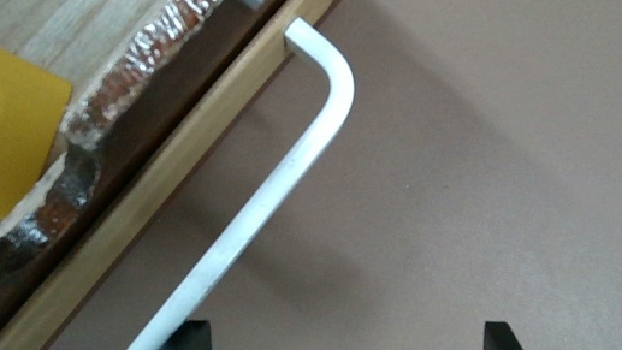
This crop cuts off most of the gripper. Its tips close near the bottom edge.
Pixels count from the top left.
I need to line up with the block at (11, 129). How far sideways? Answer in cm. Left 14.0cm.
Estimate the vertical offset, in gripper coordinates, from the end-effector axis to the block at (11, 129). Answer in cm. Up 7.6cm.
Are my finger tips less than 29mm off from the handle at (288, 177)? No.
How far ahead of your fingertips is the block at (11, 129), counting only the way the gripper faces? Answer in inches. About 1.3in.
